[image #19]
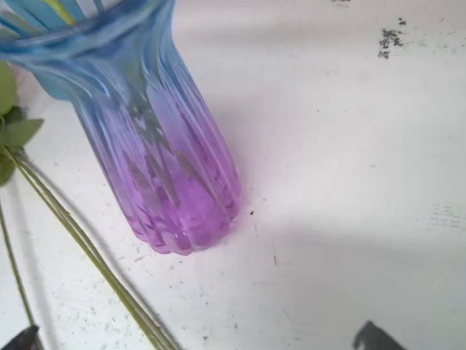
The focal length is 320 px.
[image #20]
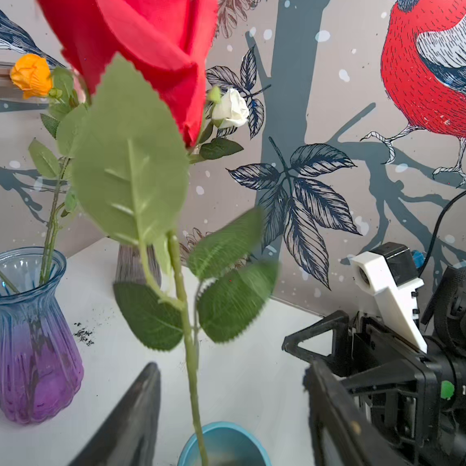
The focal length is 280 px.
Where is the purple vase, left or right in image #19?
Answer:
left
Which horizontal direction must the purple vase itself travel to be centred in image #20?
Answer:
right
